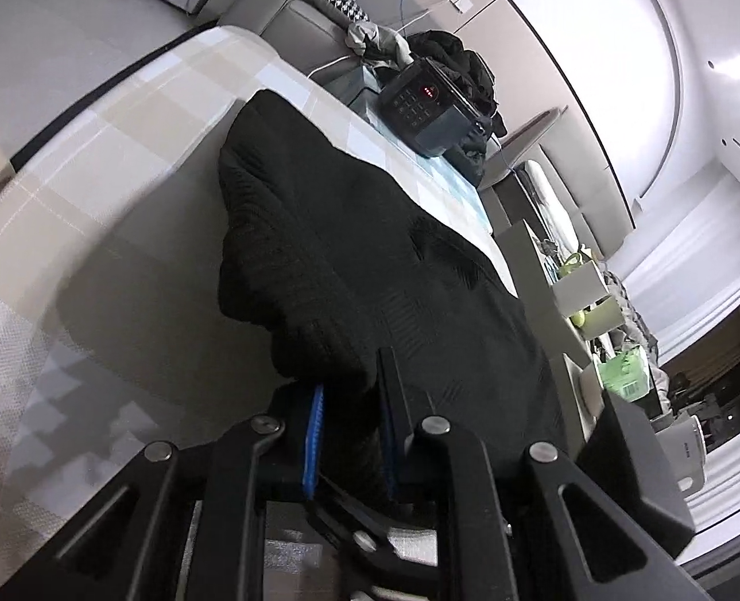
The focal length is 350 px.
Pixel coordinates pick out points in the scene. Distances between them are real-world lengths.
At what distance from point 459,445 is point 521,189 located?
8.863ft

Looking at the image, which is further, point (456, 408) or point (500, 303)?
point (500, 303)

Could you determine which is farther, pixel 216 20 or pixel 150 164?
pixel 216 20

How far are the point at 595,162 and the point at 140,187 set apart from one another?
3611mm

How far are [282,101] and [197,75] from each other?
10.4 centimetres

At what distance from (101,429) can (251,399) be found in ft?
0.302

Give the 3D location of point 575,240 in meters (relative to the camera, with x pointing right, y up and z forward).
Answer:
(1.792, 0.474, 2.643)

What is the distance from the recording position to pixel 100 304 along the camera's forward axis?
0.148 metres

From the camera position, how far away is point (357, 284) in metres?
0.305

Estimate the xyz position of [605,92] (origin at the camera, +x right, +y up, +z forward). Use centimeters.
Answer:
(221.5, 181.9, 225.1)

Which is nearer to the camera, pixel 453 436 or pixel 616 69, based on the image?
pixel 453 436

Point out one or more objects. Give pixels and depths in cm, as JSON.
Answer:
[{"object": "checked tablecloth", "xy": [74, 226], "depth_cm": 14.7}, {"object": "black knit garment", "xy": [361, 249], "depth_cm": 33.2}, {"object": "dark cooker", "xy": [430, 106], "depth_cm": 86.9}]

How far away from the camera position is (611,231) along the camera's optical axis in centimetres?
326.5

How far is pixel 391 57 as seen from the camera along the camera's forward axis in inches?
48.75

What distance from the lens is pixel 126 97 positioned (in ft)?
0.681

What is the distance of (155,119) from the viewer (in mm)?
227

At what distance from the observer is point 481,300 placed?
471mm

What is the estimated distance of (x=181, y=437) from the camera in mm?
154
